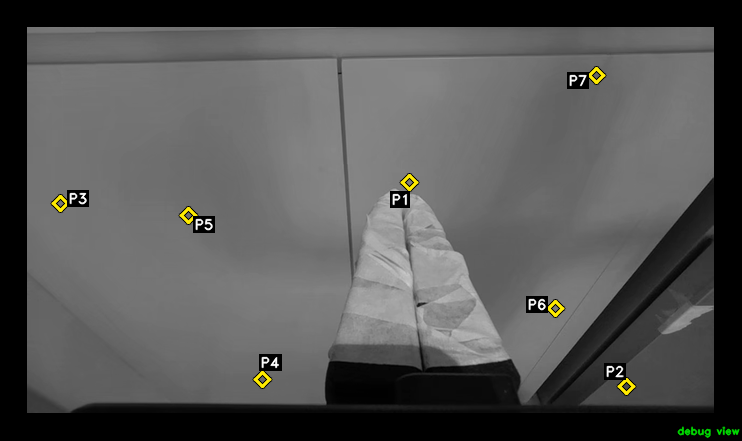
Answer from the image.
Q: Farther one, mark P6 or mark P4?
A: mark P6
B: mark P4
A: B
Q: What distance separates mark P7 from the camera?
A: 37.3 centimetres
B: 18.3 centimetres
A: A
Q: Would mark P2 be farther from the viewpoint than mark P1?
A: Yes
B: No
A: A
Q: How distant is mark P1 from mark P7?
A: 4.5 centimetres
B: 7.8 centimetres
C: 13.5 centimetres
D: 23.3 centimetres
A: D
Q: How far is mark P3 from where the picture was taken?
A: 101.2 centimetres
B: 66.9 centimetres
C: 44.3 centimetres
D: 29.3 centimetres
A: C
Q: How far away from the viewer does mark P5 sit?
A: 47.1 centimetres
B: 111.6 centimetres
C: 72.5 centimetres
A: A
